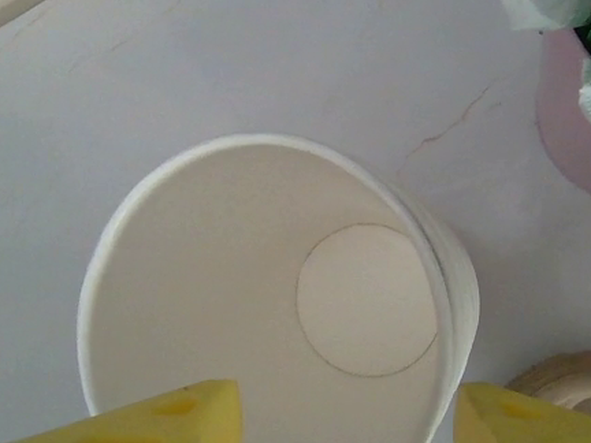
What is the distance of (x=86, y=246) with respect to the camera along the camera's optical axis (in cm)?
41.0

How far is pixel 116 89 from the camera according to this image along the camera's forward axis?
41.1 cm

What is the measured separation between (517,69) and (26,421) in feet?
1.385

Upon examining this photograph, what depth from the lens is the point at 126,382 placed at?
142mm

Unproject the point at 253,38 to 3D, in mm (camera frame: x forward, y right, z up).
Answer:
(368, -28, 124)

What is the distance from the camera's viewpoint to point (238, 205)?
6.57 inches

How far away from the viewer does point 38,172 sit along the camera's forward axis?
435 mm

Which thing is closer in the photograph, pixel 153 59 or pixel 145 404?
pixel 145 404

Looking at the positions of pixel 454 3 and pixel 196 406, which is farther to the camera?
pixel 454 3

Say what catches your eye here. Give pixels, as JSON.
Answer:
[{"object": "top cup", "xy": [275, 326]}]

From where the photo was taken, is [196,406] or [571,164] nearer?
[196,406]

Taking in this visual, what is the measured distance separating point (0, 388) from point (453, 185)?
14.68 inches

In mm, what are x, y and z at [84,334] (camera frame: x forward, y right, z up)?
(134, -51, -27)

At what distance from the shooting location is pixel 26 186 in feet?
1.441

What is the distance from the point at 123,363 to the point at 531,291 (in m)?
0.224

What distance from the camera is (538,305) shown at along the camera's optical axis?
28.3cm

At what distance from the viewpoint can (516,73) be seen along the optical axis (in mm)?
298

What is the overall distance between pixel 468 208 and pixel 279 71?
0.154 m
